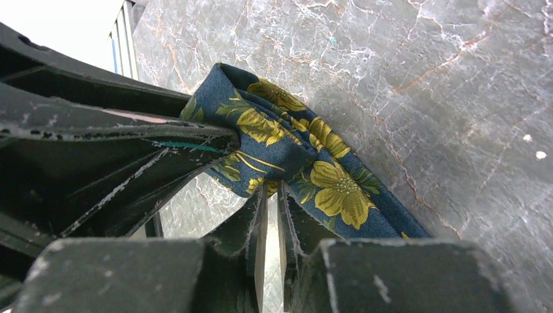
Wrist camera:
Operator: Do you think the point at column 333, row 177 or the point at column 235, row 49 is closer to the camera?
Robot: the point at column 333, row 177
Operator: What depth does the camera see the point at column 387, row 154 at?
Robot: 14 cm
Operator: What depth would a depth sensor at the camera report for the point at column 261, row 187?
Robot: 14 cm
Operator: Does the point at column 105, row 166 sit beyond the 6 cm mark from the camera? True or false?
Robot: true
Operator: The point at column 14, row 71 — depth?
Robot: 9 cm
Operator: How far are the point at column 105, row 166 and the point at column 14, row 71 from each other?
Robot: 4 cm
Operator: How far from the camera would you say the point at column 269, row 290 is?
Robot: 19 cm
